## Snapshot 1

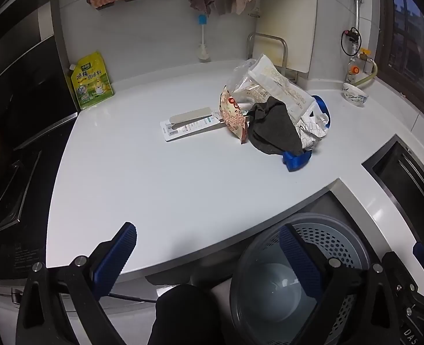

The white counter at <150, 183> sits 0.246 m from the camera.
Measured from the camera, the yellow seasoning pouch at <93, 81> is 0.435 m away.
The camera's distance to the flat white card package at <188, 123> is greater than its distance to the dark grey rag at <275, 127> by 0.058 m.
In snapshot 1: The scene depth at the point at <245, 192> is 0.235 m.
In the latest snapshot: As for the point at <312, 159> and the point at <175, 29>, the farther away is the point at <175, 29>.
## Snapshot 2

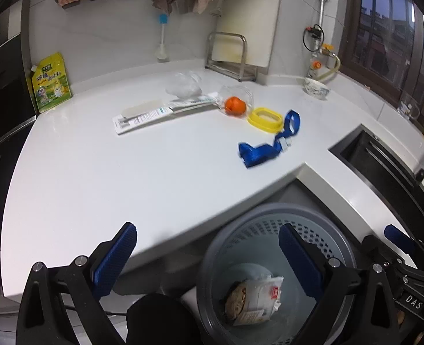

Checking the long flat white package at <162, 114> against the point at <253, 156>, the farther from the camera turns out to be the long flat white package at <162, 114>.
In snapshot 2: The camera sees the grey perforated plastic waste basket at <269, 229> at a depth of 0.316 m.
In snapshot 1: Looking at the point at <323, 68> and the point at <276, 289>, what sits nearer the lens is the point at <276, 289>.
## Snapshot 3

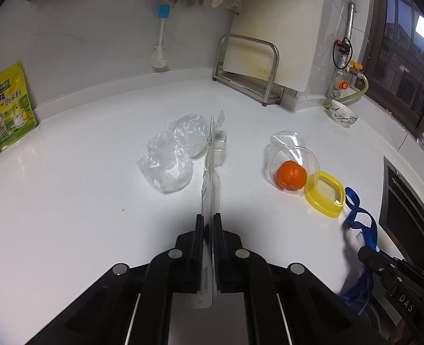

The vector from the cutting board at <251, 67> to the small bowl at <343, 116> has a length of 0.341 m.
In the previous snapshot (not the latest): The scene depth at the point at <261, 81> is 0.565 m.
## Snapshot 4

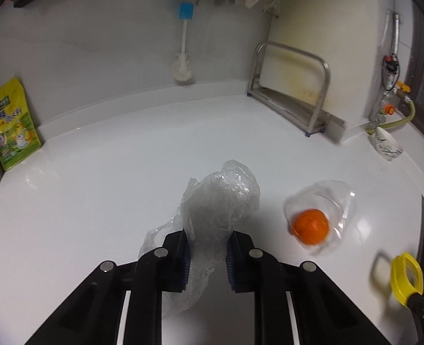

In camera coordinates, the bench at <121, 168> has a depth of 0.227 m.
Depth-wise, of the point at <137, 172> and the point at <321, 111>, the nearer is the point at <137, 172>.
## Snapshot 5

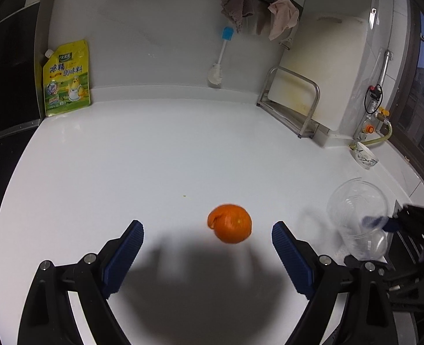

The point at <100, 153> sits 0.234 m from the camera.
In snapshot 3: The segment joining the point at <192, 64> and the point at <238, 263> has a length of 0.537 m.
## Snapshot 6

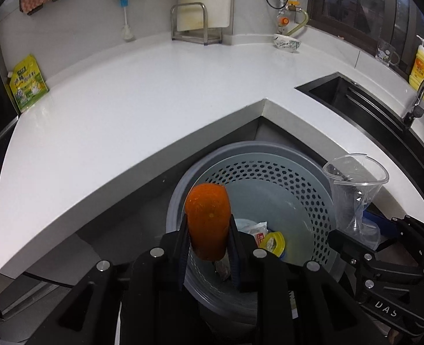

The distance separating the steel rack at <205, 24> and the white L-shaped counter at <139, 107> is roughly 0.446 m.
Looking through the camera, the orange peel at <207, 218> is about 0.101 m away.
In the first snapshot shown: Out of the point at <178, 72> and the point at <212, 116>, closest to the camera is the point at <212, 116>.
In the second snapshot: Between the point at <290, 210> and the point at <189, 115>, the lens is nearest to the point at <290, 210>.
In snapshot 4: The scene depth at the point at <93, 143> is 0.263 m.
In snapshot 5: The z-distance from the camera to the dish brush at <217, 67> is 0.446 m.
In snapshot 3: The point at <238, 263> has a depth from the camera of 0.072 m.
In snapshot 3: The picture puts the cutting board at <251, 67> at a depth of 0.411 m.
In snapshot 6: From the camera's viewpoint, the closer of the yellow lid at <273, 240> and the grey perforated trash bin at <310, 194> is the grey perforated trash bin.
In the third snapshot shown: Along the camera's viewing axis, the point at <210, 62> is 0.492 m out.
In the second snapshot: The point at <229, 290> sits 0.366 m from the camera.
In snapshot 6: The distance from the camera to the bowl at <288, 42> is 0.484 m.
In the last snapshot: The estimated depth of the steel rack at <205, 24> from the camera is 0.433 m.
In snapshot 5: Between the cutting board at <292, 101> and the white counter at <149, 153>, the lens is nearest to the white counter.
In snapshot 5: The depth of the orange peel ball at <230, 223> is 0.167 m.
